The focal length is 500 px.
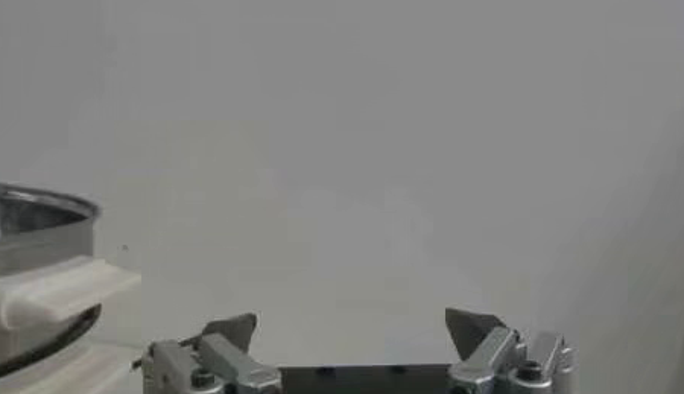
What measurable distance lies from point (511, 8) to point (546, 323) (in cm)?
37.4

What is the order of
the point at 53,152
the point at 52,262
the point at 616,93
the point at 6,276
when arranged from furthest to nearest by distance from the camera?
the point at 53,152 > the point at 616,93 > the point at 52,262 > the point at 6,276

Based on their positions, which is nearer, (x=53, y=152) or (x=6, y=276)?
(x=6, y=276)

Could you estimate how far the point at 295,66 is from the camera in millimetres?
618

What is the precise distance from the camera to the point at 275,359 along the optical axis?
2.145 ft

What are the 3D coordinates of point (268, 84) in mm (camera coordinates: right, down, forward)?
(-91, -138, 624)

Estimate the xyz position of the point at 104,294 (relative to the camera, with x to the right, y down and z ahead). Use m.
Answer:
(-0.136, 0.056, 0.283)

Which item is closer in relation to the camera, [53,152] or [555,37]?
[555,37]

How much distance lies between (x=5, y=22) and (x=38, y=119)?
12.7cm

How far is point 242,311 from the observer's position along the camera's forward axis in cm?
65.5

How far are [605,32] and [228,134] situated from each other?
458mm

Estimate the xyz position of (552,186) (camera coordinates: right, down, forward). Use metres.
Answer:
(0.249, -0.012, 0.594)

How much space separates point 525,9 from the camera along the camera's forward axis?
57.6 cm

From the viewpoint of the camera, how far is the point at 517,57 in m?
0.583

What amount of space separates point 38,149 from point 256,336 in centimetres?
37.5

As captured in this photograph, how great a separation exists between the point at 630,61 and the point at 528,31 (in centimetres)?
11.9

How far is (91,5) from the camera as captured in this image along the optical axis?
62.9 centimetres

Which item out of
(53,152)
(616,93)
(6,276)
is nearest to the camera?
(6,276)

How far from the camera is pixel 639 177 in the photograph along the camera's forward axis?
57.9 cm

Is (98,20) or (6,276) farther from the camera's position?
(98,20)

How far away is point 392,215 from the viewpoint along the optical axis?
62.7cm

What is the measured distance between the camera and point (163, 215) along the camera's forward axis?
65.2 cm

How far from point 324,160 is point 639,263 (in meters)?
0.396
